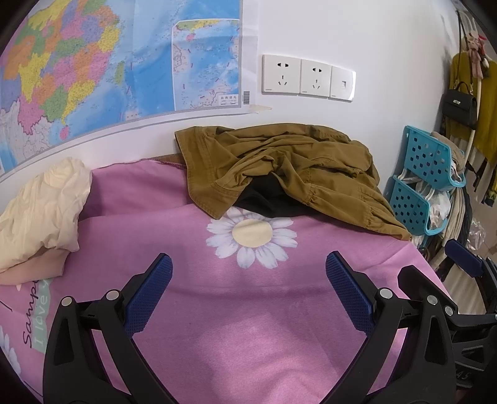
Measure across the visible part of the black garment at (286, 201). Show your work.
Physical span ~ 13.7 cm
Opposite edges: (245, 187), (320, 213)
Span in pixels = sqrt((320 - 245)**2 + (213 - 187)**2) = 79 px
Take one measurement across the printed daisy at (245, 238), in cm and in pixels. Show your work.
Physical span ~ 11.9 cm
Opposite edges: (210, 232), (287, 247)
Span in pixels = sqrt((287 - 210)**2 + (247 - 232)**2) = 78 px
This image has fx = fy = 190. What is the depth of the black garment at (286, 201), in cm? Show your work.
Distance = focal length * physical span / span in pixels = 190 * 13.7 / 79 = 32.9 cm
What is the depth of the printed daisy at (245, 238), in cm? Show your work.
Distance = focal length * physical span / span in pixels = 190 * 11.9 / 78 = 29.0 cm
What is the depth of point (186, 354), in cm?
14.7
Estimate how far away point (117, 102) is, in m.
0.290
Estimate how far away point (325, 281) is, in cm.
22.4
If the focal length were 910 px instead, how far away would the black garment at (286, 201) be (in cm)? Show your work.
Distance = focal length * physical span / span in pixels = 910 * 13.7 / 79 = 157.8 cm
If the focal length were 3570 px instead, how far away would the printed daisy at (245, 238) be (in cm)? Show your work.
Distance = focal length * physical span / span in pixels = 3570 * 11.9 / 78 = 544.7 cm
